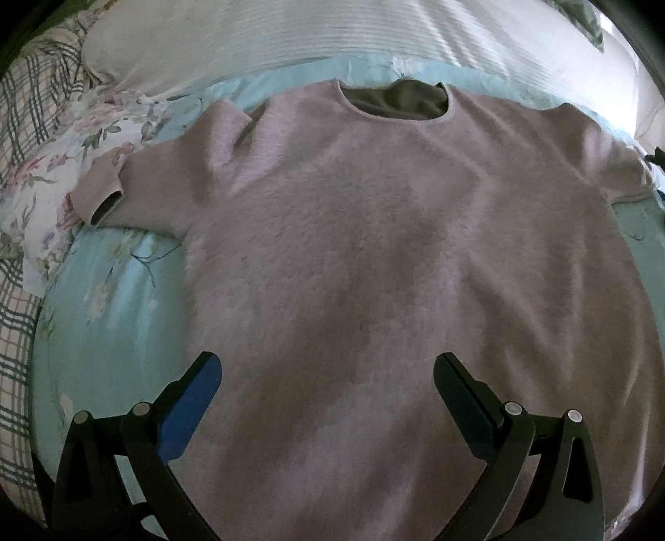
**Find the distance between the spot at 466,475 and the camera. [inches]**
Around 3.9 inches.

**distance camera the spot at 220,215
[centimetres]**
Around 21.7 centimetres.

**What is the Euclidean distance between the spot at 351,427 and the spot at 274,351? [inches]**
Around 2.6 inches.

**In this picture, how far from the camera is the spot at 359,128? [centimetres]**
Around 24.6 centimetres.

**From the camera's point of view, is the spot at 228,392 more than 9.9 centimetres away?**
Yes.

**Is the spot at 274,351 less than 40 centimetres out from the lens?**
Yes.

